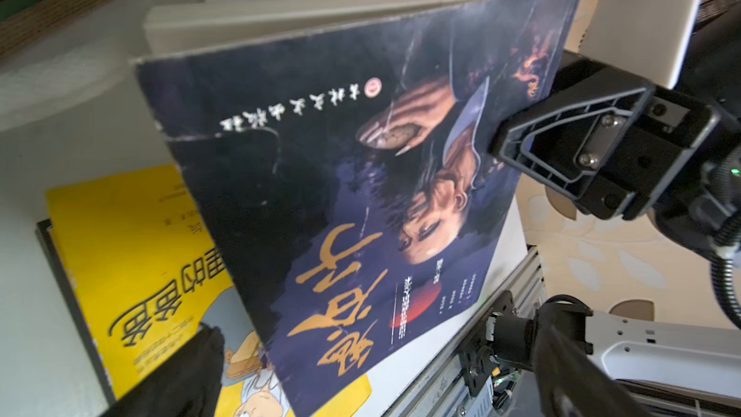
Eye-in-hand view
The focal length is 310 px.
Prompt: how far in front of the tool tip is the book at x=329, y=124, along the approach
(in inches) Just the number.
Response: 1

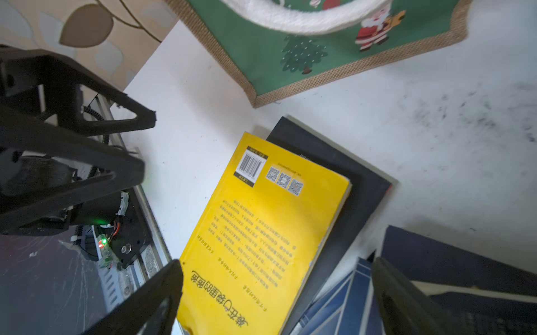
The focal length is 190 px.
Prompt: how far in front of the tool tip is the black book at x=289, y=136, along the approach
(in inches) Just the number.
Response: 6

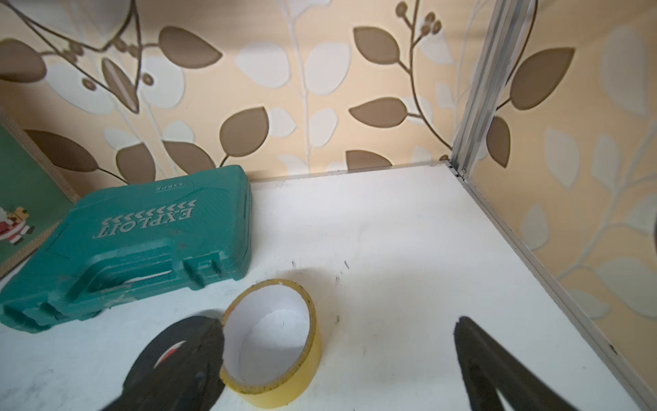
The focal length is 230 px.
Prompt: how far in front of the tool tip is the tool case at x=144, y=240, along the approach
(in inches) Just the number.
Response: 7

